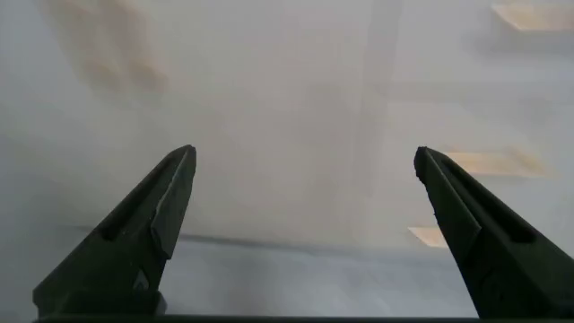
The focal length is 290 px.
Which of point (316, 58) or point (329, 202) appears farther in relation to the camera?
point (329, 202)

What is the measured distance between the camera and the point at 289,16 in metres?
0.39

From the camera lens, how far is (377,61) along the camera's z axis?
43.1cm

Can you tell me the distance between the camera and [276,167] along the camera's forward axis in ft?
1.96

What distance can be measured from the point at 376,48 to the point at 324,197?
0.34m

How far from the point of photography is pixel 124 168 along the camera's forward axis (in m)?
0.62

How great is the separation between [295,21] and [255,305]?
25.30 inches

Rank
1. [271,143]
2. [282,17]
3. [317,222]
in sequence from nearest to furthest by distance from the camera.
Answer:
1. [282,17]
2. [271,143]
3. [317,222]

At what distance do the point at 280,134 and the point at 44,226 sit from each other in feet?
2.38

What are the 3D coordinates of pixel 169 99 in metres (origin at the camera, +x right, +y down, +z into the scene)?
(-0.194, -0.103, 0.491)

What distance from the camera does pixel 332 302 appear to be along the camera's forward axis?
72.0cm

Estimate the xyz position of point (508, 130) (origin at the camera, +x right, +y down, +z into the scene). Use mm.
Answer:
(388, -54, 514)

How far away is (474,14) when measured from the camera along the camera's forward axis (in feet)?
1.25

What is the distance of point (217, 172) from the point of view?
0.62 meters

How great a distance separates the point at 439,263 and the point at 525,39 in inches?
23.60

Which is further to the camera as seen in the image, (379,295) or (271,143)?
(379,295)

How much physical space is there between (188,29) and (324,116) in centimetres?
24.5

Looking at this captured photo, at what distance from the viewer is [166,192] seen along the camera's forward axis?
0.10 meters

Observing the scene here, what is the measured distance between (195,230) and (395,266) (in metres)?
0.55

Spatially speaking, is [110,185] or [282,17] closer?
[282,17]

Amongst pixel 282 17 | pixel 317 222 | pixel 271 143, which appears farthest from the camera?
pixel 317 222

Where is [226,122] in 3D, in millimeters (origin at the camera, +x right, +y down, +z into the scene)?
(-106, -68, 522)

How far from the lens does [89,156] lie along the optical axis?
596mm
